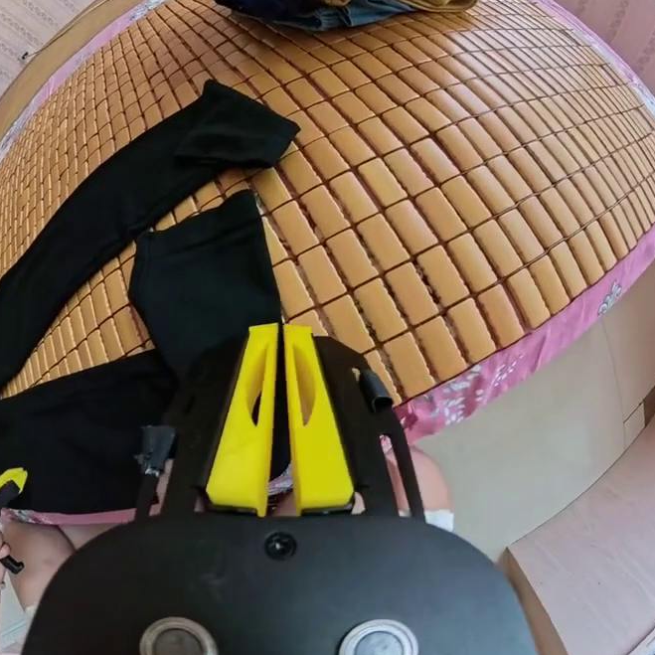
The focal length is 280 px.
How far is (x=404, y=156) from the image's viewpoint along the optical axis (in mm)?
166

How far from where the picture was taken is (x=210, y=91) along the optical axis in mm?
182

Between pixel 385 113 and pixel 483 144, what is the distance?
0.074 metres

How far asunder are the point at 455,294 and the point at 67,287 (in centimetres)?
32.1

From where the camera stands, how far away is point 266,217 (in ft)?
0.569

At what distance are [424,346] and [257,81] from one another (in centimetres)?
25.2

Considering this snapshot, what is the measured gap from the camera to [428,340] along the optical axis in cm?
15.8

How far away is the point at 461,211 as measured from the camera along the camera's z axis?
0.160 meters

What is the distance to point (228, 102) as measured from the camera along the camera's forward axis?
176 mm

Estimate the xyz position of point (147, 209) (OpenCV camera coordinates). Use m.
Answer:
(-0.142, -0.097, 0.182)

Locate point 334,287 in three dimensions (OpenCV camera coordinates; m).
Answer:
(0.004, -0.024, 0.167)

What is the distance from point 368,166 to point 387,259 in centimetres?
6.7

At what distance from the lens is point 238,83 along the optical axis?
0.186m

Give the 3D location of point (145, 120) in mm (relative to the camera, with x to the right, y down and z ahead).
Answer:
(-180, -218, 200)

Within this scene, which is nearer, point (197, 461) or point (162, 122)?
point (197, 461)

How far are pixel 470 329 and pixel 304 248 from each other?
0.111 m

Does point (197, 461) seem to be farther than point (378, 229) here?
No

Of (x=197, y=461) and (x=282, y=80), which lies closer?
(x=197, y=461)

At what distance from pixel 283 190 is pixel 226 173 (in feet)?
0.166

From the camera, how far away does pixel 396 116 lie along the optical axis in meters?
0.168

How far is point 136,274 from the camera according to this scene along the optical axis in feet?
0.571
